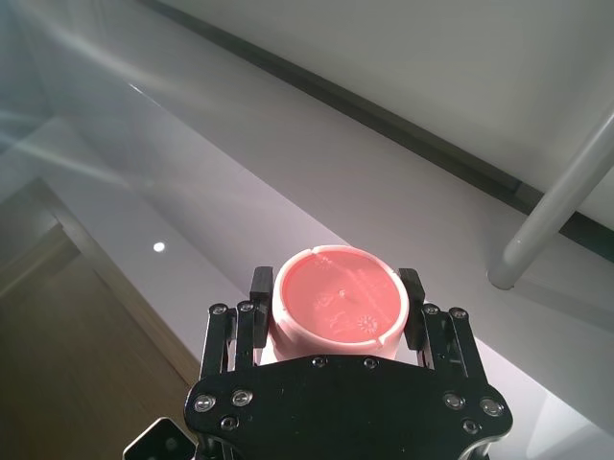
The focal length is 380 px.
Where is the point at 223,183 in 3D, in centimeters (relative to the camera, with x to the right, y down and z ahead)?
(-21.5, -12.6, 94.3)

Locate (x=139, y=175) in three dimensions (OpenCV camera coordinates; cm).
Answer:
(-62.3, -21.4, 138.1)

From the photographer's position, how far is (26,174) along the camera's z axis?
1.597 m

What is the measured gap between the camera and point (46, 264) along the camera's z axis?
1.349 meters

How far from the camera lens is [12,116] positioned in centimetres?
166.5

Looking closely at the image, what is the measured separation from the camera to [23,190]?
1.547 meters

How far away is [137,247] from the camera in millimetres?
1374

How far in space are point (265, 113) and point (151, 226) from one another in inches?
28.17

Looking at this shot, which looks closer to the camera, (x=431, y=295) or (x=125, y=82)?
(x=431, y=295)

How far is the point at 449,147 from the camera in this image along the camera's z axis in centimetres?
92.9

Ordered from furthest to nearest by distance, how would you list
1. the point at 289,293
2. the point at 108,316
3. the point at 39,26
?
the point at 39,26
the point at 108,316
the point at 289,293

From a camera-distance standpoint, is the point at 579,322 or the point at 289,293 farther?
the point at 579,322

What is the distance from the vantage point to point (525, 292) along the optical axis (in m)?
0.681

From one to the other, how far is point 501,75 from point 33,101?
6.314 feet

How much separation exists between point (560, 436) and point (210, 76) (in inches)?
45.44

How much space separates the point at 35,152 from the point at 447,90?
1756 mm

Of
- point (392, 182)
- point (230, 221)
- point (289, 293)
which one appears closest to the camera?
point (289, 293)

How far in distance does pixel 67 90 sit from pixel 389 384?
5.864 feet

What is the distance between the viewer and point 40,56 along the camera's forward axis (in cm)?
148.3

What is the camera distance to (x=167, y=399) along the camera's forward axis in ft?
3.591

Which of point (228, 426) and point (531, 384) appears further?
point (531, 384)

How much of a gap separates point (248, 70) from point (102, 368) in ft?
3.326

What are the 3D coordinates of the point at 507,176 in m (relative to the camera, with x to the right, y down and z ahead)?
(0.464, -0.134, 0.878)
